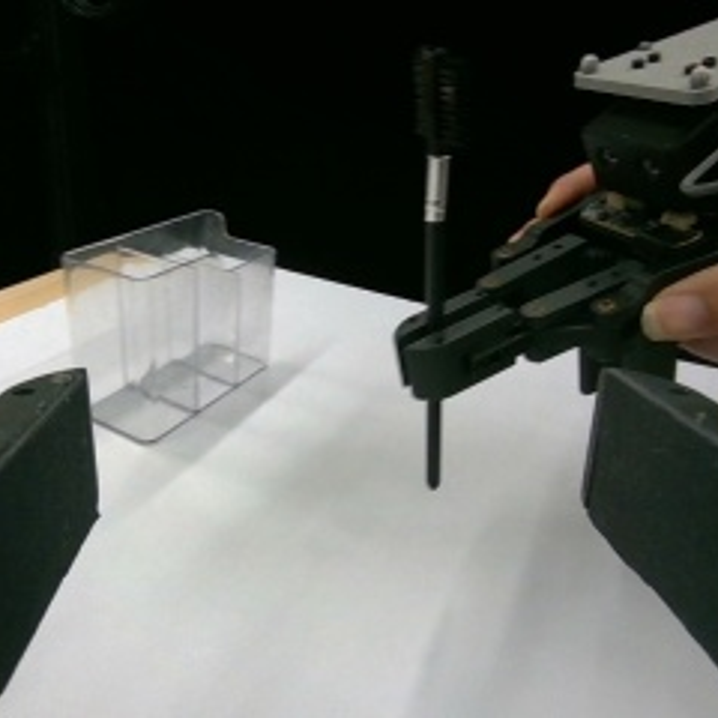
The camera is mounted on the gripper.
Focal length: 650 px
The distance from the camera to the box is 34cm.
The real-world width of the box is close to 13cm.
